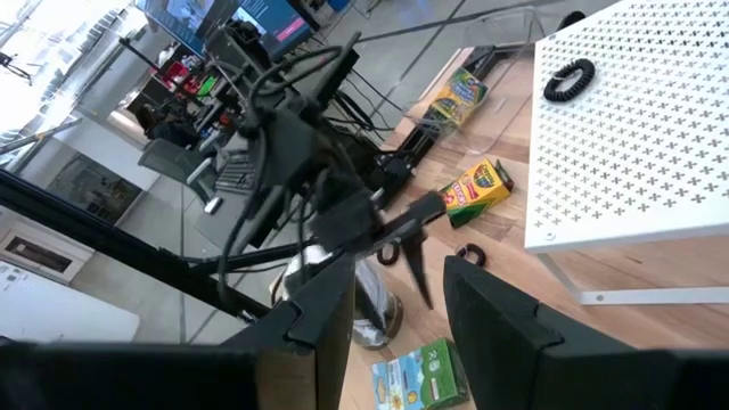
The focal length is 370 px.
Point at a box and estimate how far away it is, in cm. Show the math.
Location: (480, 189)
Opposite edges: (463, 175), (486, 209)
Size in the image = sqrt((486 - 463)^2 + (209 - 175)^2) = 41 px
True size: about 6.9 cm
Distance = focal length * true size / size in the image = 370 * 6.9 / 41 = 62.3 cm
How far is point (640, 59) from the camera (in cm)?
36.7
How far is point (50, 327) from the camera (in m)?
3.344
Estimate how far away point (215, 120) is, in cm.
357.1
